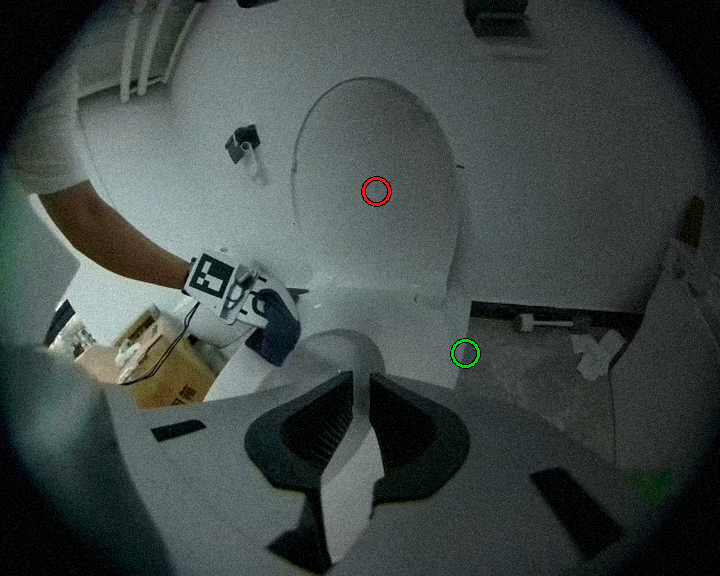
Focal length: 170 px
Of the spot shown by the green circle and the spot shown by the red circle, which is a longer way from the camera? The spot shown by the green circle.
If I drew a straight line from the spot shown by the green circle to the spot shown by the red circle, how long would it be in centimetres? ~61.9 centimeters.
